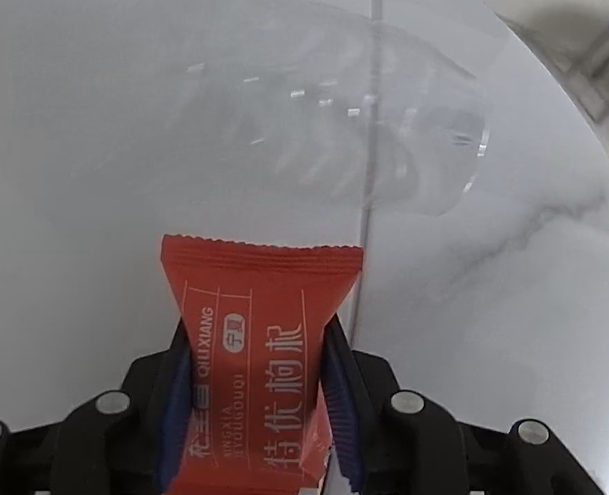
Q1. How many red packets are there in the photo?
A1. Just one.

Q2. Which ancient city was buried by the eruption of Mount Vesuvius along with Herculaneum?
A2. Pompeii was buried by the eruption in 79 AD.

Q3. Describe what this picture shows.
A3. A black gripper holds a small red packet with white Chinese writing, with a clear plastic container lying on a white marbled surface beyond it.

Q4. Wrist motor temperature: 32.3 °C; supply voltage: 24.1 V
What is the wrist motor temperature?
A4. 32.3 °C

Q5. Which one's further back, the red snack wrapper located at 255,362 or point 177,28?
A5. point 177,28

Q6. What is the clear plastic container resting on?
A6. The clear plastic container is resting on a white surface with grey marble-like veins.

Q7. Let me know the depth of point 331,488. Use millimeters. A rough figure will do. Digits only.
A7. 125

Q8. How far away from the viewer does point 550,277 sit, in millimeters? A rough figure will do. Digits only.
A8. 179

